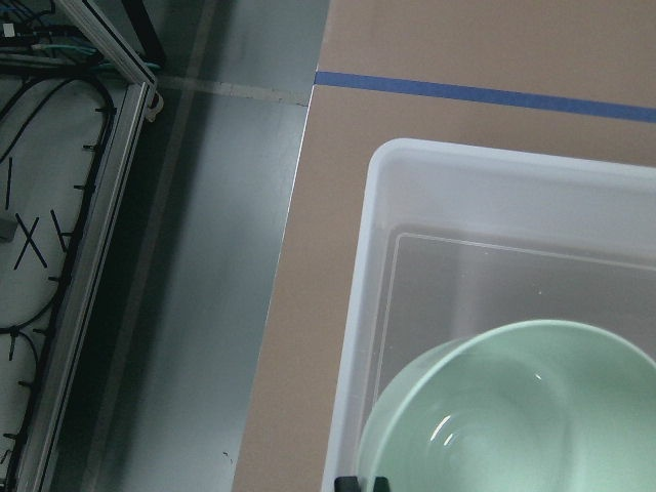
**Question:** Which sits in front relative to the camera, the point at column 56, row 167 or the point at column 540, row 77? Answer in JSON.
**Answer:** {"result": "point at column 540, row 77"}

**Question:** checking depth order, the point at column 9, row 289 or the point at column 456, row 408 nearer the camera? Answer in JSON.
**Answer:** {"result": "point at column 456, row 408"}

**Question:** please estimate depth for the point at column 511, row 149
[millimeters] Answer in JSON.
**Answer:** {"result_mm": 301}

**Question:** Determine whether the point at column 130, row 274 is located at a distance greater than 3000 millimetres from the camera. Answer in JSON.
**Answer:** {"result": false}

**Question:** Tell me how far into the scene the point at column 458, row 199 sits, measured from the camera. [millimeters] Answer in JSON.
**Answer:** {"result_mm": 251}

